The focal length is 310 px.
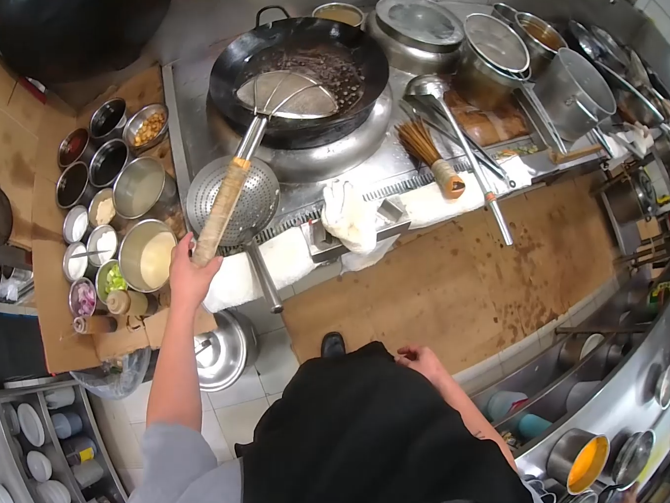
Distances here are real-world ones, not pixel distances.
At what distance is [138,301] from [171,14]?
40.58 inches

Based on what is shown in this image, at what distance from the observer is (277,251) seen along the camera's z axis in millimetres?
680

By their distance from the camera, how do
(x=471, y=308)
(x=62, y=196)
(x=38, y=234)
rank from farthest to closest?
(x=471, y=308) → (x=62, y=196) → (x=38, y=234)

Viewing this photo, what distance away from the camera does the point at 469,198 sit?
741 millimetres

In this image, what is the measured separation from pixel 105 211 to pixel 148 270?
0.24 meters

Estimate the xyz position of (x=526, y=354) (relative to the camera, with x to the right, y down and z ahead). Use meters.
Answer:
(1.064, 0.541, 1.358)

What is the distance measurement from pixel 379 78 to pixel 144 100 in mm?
791

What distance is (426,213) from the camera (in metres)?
0.72

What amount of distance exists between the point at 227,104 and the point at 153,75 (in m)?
0.54

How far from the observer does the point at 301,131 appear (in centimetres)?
68.9

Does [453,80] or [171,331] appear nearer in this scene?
[171,331]

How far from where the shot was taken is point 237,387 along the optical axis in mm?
1311

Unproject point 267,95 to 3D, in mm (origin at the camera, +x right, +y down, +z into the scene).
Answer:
(-140, -341, 585)

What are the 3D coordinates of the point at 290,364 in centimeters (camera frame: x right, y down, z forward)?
(-19.9, 51.9, 131.8)

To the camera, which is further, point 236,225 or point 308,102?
point 236,225

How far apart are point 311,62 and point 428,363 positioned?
772 mm

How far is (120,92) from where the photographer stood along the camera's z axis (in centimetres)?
80.7

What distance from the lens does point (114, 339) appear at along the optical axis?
644mm

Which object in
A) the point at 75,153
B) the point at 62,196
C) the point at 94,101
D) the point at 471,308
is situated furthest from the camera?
the point at 471,308

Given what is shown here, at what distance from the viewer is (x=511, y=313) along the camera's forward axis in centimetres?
140.5

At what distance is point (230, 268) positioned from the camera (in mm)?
673

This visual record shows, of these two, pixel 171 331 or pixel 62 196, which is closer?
pixel 171 331

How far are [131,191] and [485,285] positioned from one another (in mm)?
1569
